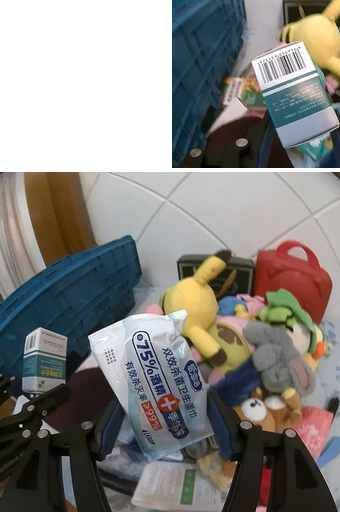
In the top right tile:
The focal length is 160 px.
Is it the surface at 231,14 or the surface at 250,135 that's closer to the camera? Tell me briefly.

The surface at 250,135, it seems.

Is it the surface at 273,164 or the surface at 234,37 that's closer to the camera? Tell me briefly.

The surface at 273,164, it seems.

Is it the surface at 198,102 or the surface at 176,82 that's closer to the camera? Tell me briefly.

The surface at 176,82, it seems.

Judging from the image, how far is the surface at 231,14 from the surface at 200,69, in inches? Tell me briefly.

I'd say 8.2 inches.

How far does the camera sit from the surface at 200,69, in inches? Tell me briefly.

About 11.8 inches from the camera.

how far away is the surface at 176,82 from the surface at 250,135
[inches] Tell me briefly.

That's roughly 7.6 inches.

